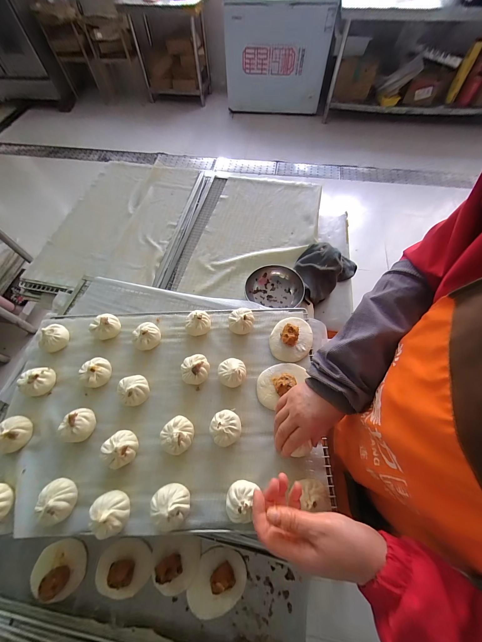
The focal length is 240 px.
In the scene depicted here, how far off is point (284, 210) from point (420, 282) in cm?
57.0

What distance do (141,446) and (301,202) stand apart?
0.831 m

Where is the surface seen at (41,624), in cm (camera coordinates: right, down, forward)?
(-33.4, 50.6, 40.4)

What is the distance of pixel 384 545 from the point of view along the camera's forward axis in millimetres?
237

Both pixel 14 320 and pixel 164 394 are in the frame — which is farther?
pixel 14 320

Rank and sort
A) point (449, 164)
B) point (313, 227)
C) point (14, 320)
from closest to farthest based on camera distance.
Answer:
point (313, 227) < point (14, 320) < point (449, 164)

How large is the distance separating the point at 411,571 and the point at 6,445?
584 millimetres

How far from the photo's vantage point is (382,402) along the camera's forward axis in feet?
0.967

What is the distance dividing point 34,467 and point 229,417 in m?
0.346

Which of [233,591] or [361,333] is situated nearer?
[361,333]

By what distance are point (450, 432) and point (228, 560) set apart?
1.572ft

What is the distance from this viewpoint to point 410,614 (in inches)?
7.80

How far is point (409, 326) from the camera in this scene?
33.7 cm

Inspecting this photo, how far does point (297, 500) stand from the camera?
0.315 m

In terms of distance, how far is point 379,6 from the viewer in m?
1.652

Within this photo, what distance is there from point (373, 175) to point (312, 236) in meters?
1.914

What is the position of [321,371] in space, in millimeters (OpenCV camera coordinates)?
(122, 77, 366)

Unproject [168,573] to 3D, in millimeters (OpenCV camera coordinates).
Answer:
(-129, 453, 434)

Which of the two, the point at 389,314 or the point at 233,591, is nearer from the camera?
the point at 389,314

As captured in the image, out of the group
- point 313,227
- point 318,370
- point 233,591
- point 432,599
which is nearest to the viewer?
point 432,599

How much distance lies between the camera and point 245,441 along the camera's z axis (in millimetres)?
431

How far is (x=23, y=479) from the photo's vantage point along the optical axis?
1.327 ft

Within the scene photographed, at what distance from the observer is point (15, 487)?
0.398 m
